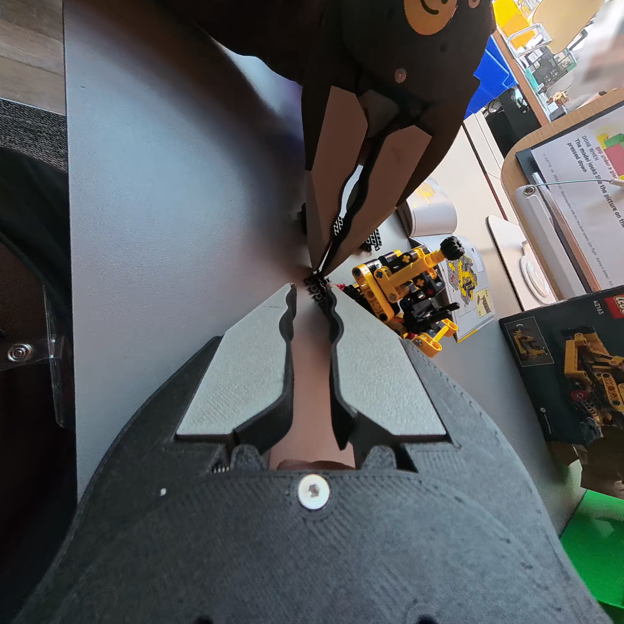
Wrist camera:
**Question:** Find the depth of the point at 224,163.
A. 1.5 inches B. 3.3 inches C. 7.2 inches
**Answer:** C

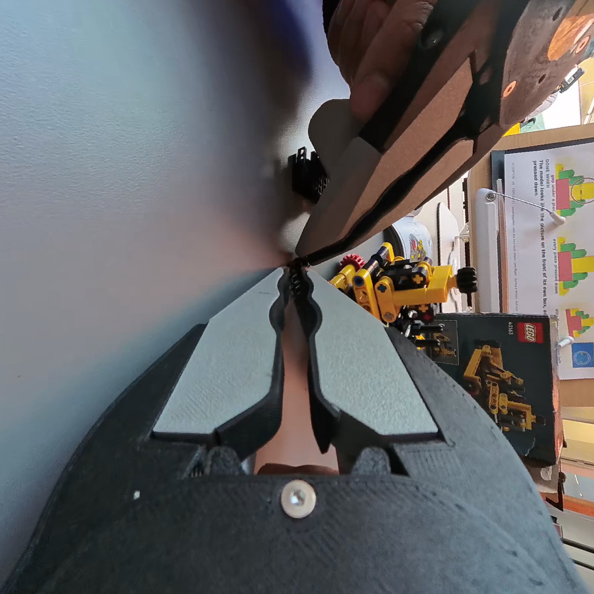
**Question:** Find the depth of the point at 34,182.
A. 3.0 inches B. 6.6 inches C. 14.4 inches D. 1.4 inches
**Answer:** A

